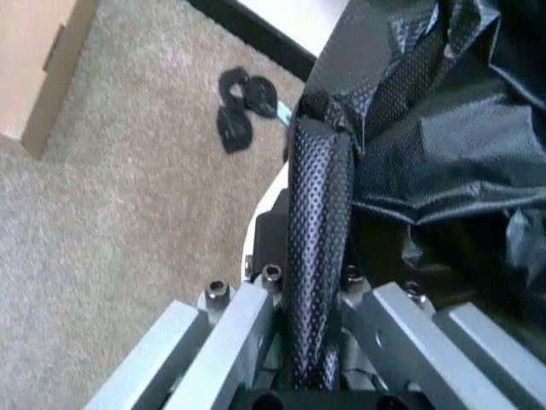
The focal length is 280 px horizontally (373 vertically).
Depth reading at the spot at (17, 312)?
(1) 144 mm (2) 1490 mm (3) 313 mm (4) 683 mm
3
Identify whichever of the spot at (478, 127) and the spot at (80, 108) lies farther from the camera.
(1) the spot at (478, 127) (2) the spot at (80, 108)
2
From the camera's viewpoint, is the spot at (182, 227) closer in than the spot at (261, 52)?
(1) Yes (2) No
1
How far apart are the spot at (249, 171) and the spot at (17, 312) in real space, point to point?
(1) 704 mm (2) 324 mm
2
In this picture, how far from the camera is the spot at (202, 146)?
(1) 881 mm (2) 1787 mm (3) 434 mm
3
